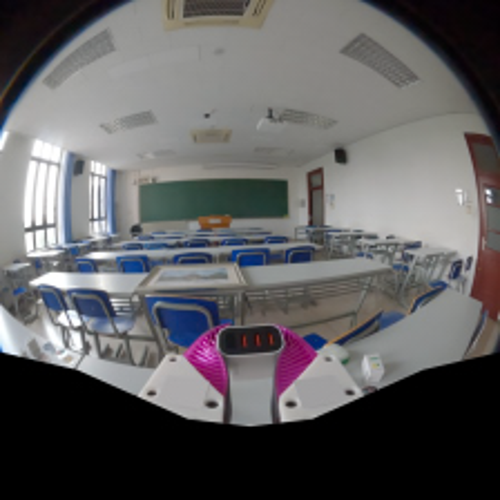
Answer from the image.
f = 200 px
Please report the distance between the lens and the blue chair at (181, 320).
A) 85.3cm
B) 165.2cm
A

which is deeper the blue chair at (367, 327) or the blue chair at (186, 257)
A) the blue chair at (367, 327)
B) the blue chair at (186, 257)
B

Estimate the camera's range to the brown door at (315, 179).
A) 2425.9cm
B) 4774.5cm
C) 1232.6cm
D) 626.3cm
D

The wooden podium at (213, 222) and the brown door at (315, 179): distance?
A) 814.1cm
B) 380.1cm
B

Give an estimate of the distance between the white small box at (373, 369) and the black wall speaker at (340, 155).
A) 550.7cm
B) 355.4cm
A

